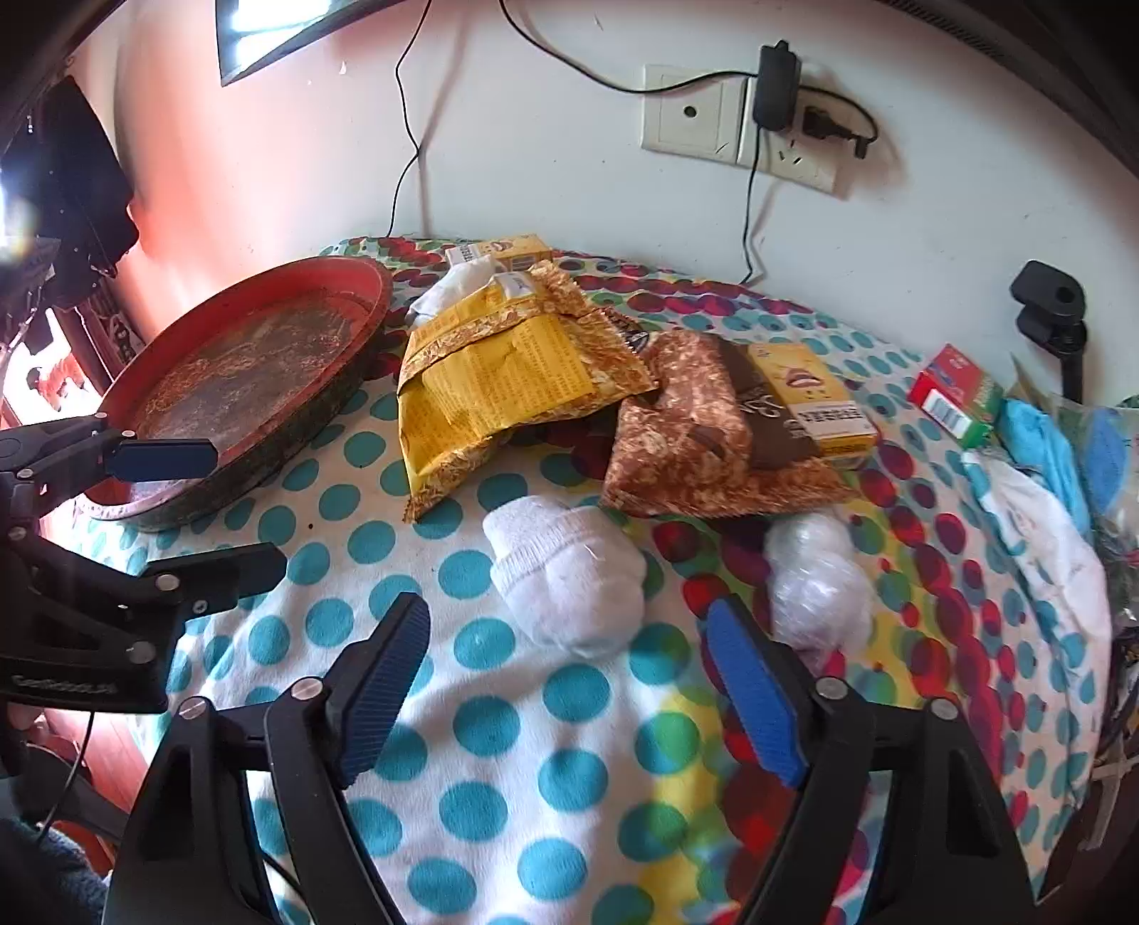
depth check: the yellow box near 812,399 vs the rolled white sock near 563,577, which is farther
The yellow box.
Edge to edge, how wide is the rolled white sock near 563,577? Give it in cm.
5.6 centimeters.
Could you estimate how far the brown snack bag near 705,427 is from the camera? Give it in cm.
15.6 centimeters.
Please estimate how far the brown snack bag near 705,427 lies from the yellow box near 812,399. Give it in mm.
104 millimeters.
